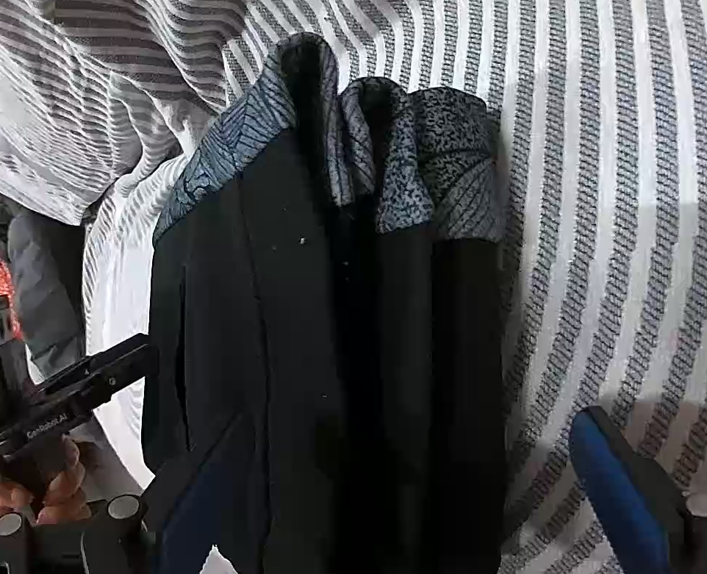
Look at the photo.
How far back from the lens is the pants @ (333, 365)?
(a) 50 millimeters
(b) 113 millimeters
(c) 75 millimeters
b
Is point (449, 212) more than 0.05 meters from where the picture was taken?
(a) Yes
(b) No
a
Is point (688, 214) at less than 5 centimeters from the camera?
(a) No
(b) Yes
a
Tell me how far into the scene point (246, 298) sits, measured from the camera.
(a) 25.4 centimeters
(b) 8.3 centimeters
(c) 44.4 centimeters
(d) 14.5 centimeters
d
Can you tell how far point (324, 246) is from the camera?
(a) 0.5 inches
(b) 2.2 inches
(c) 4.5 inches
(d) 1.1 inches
c
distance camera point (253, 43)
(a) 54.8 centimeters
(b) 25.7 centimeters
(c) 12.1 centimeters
b
